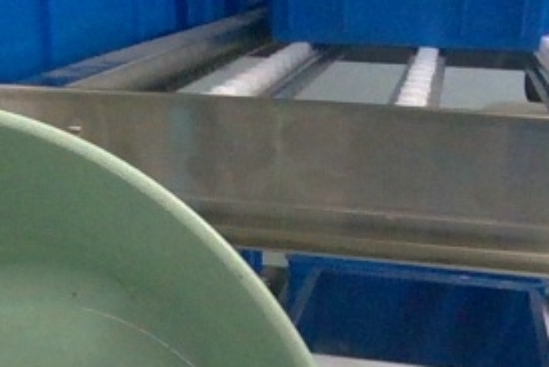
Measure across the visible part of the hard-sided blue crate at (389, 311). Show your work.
Real size ≈ 37.1 cm
Edge pixels: (287, 300), (547, 330)
Size in pixels = √((547 − 287)² + (330 − 300)²) = 262 px
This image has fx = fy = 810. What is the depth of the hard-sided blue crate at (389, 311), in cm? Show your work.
Depth = focal length × real size / size in pixels = 810 × 37.1 / 262 = 114.7 cm
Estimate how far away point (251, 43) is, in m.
0.953
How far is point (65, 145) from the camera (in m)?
0.077
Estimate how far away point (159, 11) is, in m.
0.882
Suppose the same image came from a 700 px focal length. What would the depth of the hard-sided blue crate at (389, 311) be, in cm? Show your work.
Depth = focal length × real size / size in pixels = 700 × 37.1 / 262 = 99.1 cm
